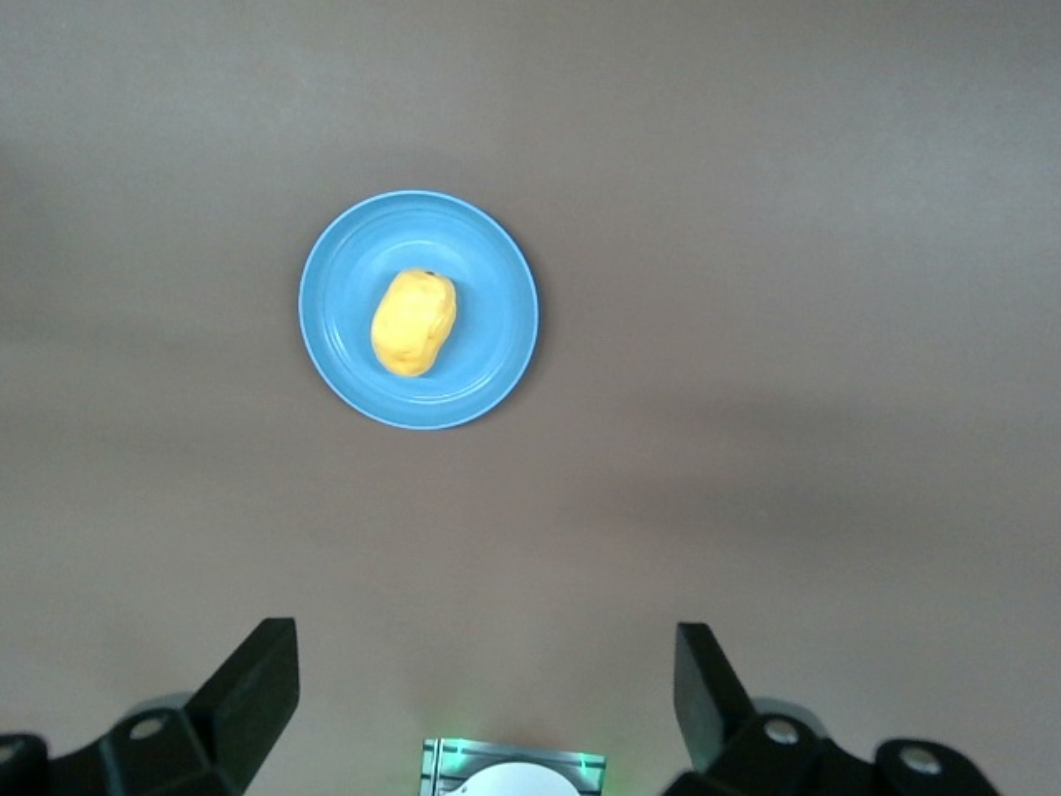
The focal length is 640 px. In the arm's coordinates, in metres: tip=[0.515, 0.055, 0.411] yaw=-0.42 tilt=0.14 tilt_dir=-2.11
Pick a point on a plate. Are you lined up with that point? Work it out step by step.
Plate: pixel (498, 373)
Spot straight below the gripper: (523, 357)
Offset right in the image ≈ -0.023 m
Offset up in the image ≈ -0.016 m
Image right, in the arm's axes = (cos(yaw), sin(yaw)) = (cos(-0.42), sin(-0.42)) = (0.913, -0.408)
Image up, in the arm's axes = (-sin(yaw), cos(yaw)) = (0.408, 0.913)
Move = offset right × image right + offset up × image up = -0.023 × (0.913, -0.408) + (-0.016) × (0.408, 0.913) = (-0.028, -0.005) m
Target = tip + move = (0.515, 0.055) + (-0.028, -0.005) = (0.487, 0.050) m
Distance to move = √((-0.028)² + (-0.005)²) = 0.028 m
Lined up (within 0.02 m)? 0.028 ≥ 0.02, so no
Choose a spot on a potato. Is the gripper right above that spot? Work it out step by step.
Potato: pixel (413, 322)
Spot straight below the gripper: (523, 357)
Offset right in the image ≈ -0.085 m
Offset up in the image ≈ 0.034 m
Image right, in the arm's axes = (cos(yaw), sin(yaw)) = (cos(-0.42), sin(-0.42)) = (0.913, -0.408)
Image up, in the arm's axes = (-sin(yaw), cos(yaw)) = (0.408, 0.913)
Move = offset right × image right + offset up × image up = -0.085 × (0.913, -0.408) + 0.034 × (0.408, 0.913) = (-0.064, 0.066) m
Target = tip + move = (0.515, 0.055) + (-0.064, 0.066) = (0.451, 0.121) m
Distance to move = √((-0.064)² + 0.066²) = 0.092 m
Lined up (within 0.02 m)? 0.092 ≥ 0.02, so no
